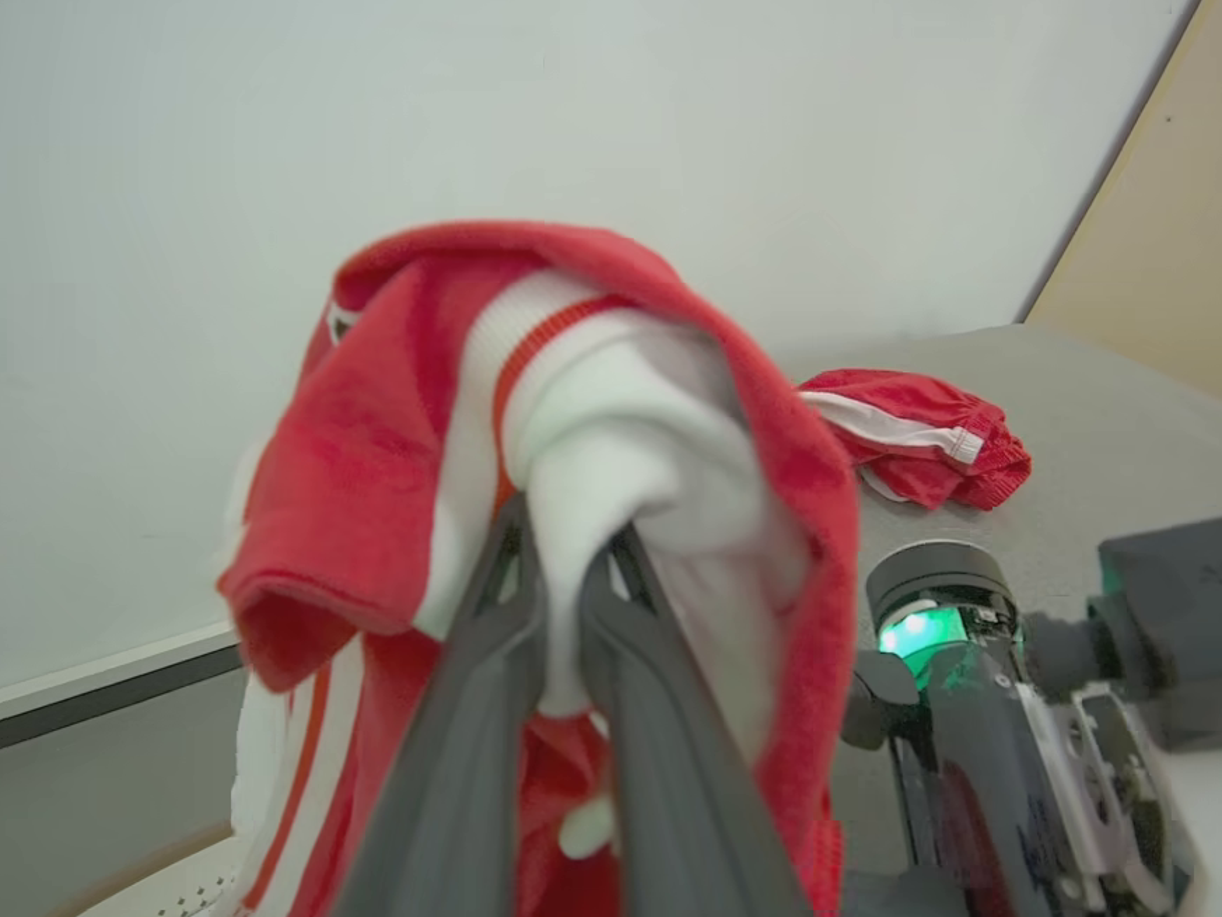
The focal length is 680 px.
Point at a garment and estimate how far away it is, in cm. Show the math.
Location: (932, 447)
Edge pixels: (896, 500), (928, 377)
Span in the image = sqrt((928 - 896)^2 + (500 - 377)^2) = 127 px
Real span: about 10.0 cm
Distance = focal length * real span / span in the image = 680 * 10.0 / 127 = 53.5 cm
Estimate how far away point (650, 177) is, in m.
0.70
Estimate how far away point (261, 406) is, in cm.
57.5
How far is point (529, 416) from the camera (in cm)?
9.5
